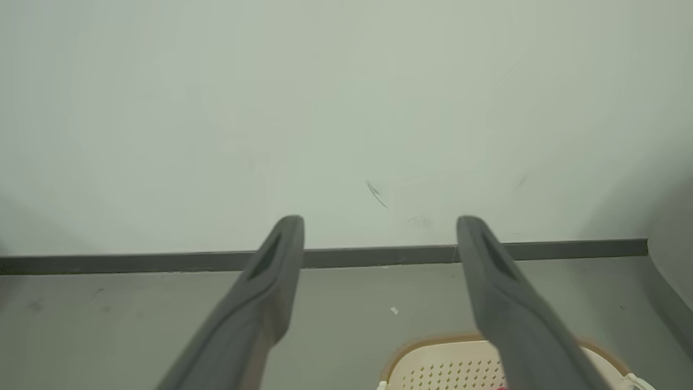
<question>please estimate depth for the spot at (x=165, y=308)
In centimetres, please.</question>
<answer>About 67.1cm from the camera.</answer>
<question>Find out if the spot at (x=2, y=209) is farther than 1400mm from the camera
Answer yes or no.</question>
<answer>no</answer>
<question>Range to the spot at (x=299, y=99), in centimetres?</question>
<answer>About 55.8cm.</answer>
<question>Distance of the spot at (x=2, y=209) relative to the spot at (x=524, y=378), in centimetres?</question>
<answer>Estimated: 89.8cm.</answer>
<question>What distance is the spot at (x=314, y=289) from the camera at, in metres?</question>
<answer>Around 0.692m.</answer>
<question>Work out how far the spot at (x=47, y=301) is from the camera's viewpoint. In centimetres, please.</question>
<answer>Roughly 68.6cm.</answer>
